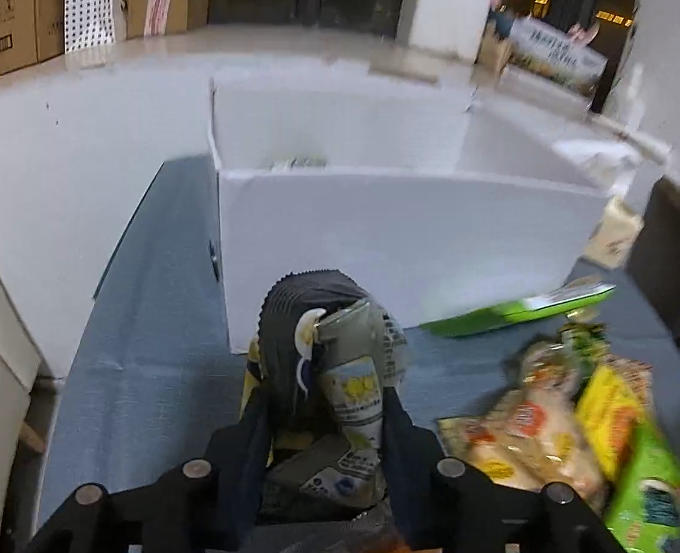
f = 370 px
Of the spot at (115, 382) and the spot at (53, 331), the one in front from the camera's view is the spot at (115, 382).
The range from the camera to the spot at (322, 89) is 318mm.
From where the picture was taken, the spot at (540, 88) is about 687mm away.
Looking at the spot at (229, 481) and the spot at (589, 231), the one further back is the spot at (589, 231).
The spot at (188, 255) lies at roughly 277mm from the camera.
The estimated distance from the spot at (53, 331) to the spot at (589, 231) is 857mm.
